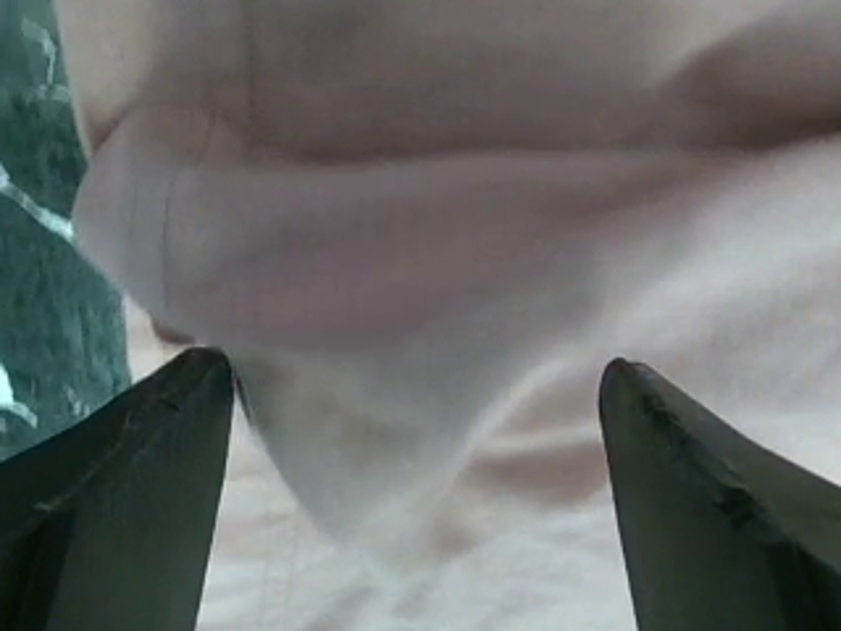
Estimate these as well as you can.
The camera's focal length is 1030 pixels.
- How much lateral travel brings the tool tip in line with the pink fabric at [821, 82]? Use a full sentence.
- To be in line with the pink fabric at [821, 82], the fingertips should slide 58 mm to the right.
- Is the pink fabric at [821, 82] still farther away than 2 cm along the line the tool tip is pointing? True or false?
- true
